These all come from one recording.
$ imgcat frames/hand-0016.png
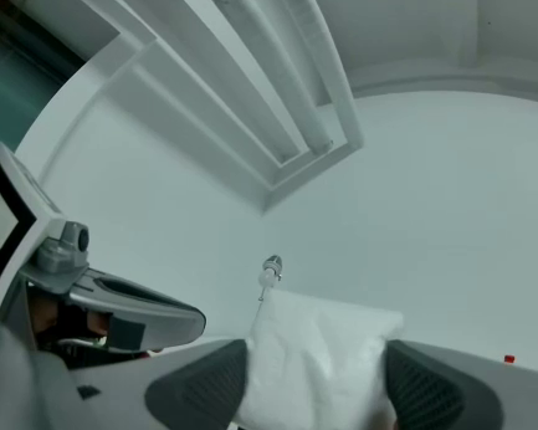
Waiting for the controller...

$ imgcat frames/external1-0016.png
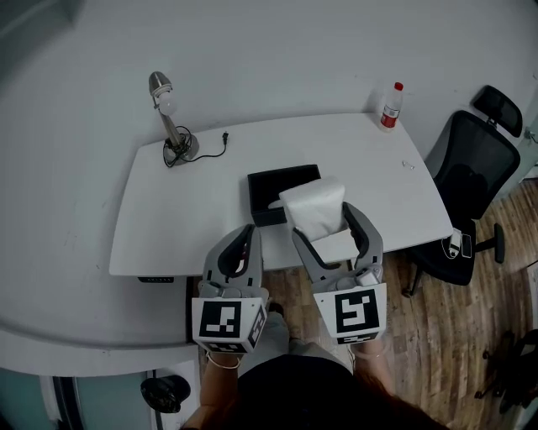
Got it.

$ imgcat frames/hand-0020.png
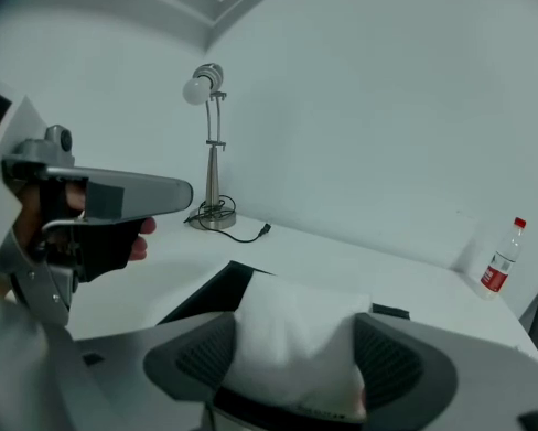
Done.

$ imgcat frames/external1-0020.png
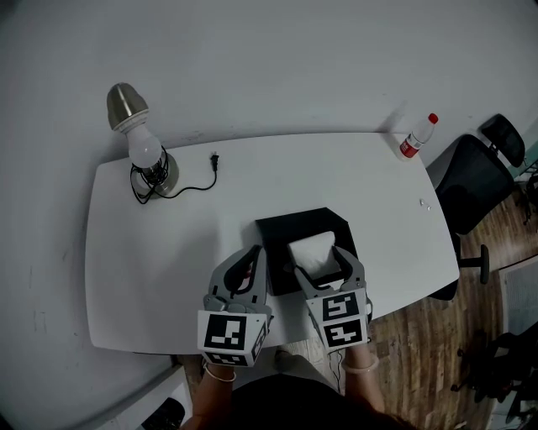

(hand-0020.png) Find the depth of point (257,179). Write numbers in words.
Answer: fifty-nine centimetres
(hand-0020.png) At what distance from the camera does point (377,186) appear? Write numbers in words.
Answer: forty centimetres
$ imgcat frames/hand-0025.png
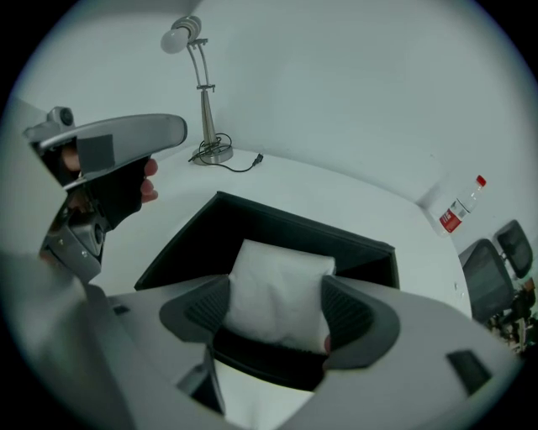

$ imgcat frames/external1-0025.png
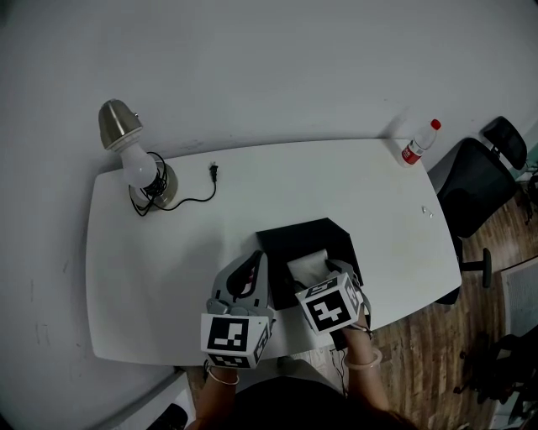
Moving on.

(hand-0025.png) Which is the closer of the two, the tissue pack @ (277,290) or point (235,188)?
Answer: the tissue pack @ (277,290)
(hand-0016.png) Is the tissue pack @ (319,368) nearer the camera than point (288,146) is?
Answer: yes
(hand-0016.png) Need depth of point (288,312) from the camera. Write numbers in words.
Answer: nine centimetres
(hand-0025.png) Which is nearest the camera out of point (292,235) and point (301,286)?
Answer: point (301,286)
